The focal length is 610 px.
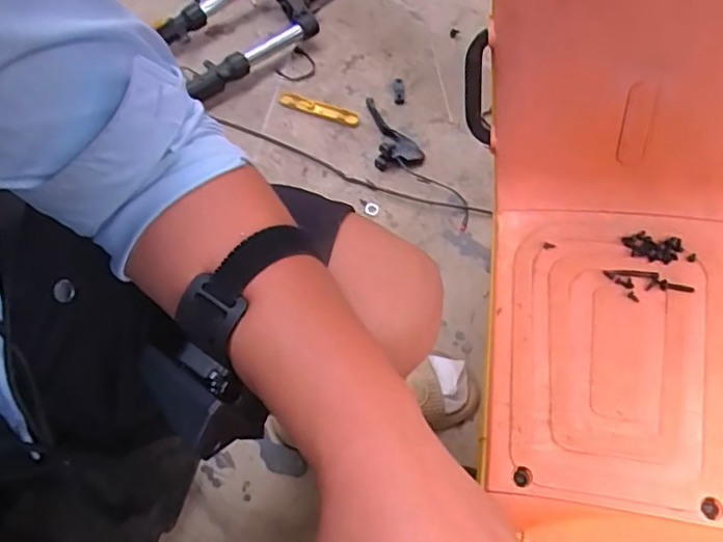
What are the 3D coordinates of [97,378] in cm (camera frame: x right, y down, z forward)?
(-17.2, 7.0, 40.0)

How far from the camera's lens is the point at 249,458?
0.860 m

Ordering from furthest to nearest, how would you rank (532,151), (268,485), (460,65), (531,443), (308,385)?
(460,65) → (268,485) → (532,151) → (531,443) → (308,385)

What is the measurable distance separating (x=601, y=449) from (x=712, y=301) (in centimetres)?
20.5

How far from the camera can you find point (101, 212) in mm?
337

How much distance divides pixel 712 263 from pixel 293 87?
720mm

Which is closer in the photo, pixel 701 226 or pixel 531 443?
pixel 531 443

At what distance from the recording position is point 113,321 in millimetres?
390

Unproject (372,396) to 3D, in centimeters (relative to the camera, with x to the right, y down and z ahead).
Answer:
(0.5, 5.7, 28.1)

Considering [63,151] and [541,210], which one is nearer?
[63,151]

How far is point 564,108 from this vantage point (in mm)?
646

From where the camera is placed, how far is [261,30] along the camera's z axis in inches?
43.32

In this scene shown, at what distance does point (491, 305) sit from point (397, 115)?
457 mm

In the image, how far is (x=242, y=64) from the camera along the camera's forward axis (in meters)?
1.045

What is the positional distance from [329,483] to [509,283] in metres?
0.486

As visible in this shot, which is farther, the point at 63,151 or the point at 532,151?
the point at 532,151

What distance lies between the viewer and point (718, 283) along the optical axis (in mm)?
660

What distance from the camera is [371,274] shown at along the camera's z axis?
39.7cm

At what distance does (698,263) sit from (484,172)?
0.414 metres

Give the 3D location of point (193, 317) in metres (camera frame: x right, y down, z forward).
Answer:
(-0.086, 0.024, 0.315)

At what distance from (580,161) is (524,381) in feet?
0.818

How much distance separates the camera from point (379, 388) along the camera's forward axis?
0.932 feet

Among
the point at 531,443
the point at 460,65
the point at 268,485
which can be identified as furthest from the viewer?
the point at 460,65
